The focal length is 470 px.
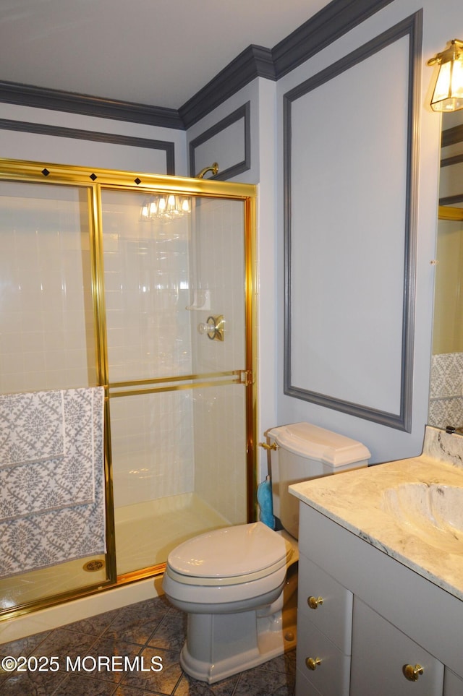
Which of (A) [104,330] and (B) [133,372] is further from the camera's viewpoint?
(B) [133,372]

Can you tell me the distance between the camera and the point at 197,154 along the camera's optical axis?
2850 mm

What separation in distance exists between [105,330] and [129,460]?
1117 mm

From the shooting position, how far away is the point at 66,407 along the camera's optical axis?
189 centimetres

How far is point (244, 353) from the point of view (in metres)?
2.40

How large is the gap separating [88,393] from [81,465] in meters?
0.30

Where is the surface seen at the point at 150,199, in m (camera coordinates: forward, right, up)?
(2.27, -0.40, 0.72)

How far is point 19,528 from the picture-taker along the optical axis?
6.15 feet

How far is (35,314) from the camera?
258 cm

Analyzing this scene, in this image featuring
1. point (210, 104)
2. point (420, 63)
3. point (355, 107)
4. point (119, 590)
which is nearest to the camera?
point (420, 63)

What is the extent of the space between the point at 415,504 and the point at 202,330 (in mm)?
1598

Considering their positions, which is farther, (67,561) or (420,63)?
(67,561)

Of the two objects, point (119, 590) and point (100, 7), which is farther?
point (119, 590)

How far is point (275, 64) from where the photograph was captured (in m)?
2.19

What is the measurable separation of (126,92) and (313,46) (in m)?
1.11

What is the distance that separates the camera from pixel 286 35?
2.04 meters

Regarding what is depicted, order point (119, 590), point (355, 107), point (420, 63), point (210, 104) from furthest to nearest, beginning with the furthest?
point (210, 104), point (119, 590), point (355, 107), point (420, 63)

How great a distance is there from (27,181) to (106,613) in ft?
6.12

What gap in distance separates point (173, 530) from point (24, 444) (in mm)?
1136

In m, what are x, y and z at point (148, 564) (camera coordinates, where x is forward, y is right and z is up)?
(2.27, -0.40, -1.05)

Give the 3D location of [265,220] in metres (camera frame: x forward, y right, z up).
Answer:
(2.33, 0.17, 0.63)

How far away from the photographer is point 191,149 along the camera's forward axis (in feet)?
9.50

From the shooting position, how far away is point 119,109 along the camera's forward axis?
106 inches
